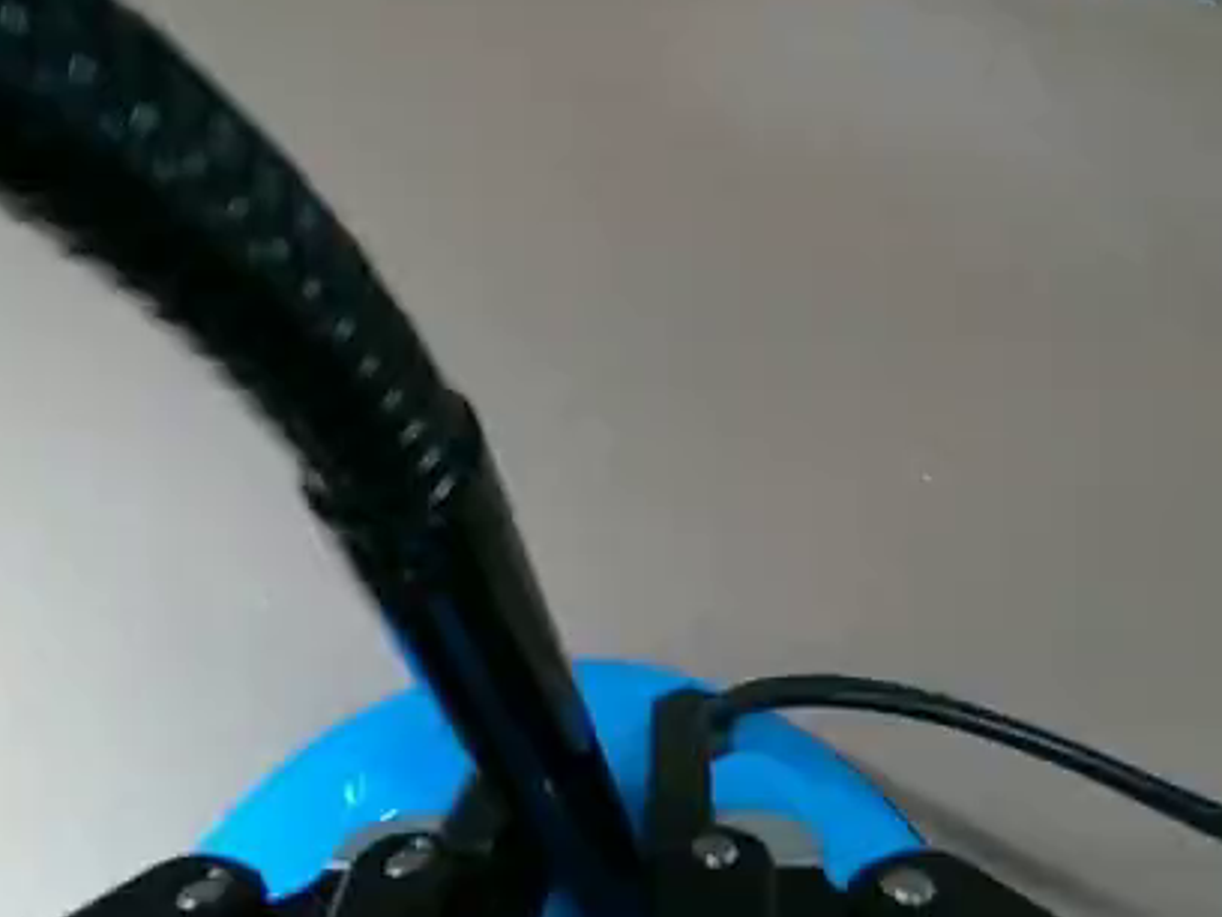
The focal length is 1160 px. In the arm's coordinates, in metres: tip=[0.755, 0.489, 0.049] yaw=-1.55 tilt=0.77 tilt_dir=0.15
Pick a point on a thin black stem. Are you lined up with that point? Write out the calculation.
Thin black stem: at (414, 477)
Spot straight below the gripper: (608, 753)
Gap right in the picture ≈ 0.007 m, ignoring height (the point only appears left of the landing spot because of the viewpoint)
Gap up in the picture ≈ -0.016 m, ignoring height (the point only appears above the landing spot because of the viewpoint)
Picture right, in the arm's axes = (cos(yaw), sin(yaw)) = (cos(-1.55), sin(-1.55)) = (0.021, -1.000)
Picture up, in the arm's axes = (-sin(yaw), cos(yaw)) = (1.000, 0.021)
Move = gap right * picture right + gap up * picture up = 0.007 * (0.021, -1.000) + (-0.016) * (1.000, 0.021) = (-0.016, -0.007) m
New position = tip + move = (0.755, 0.489) + (-0.016, -0.007) = (0.739, 0.482) m
Distance to move = sqrt((-0.016)^2 + (-0.007)^2) = 0.017 m
Lined up (within 0.02 m)? 0.017 < 0.02, so yes
